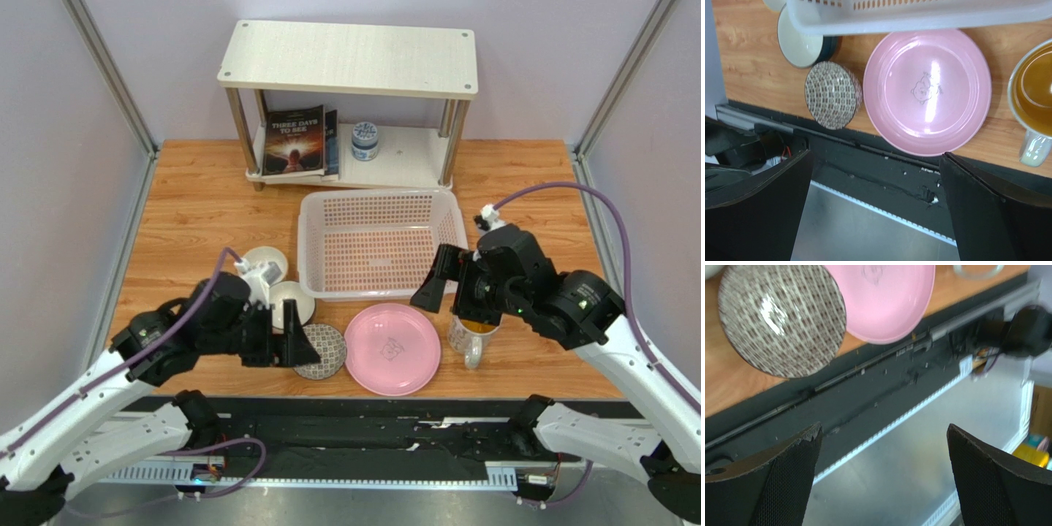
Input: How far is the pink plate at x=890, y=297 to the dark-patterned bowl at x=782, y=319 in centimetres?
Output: Approximately 18.8 cm.
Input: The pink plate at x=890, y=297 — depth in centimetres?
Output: Approximately 35.6 cm.
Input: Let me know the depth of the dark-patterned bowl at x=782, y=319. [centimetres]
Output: Approximately 22.3 cm.
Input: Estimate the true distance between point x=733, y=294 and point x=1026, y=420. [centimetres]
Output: Approximately 98.5 cm.
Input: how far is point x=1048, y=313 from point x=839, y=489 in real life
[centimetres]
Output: Approximately 46.9 cm.
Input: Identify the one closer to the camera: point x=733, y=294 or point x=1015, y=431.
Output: Point x=733, y=294.
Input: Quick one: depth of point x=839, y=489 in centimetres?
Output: Approximately 39.7 cm.
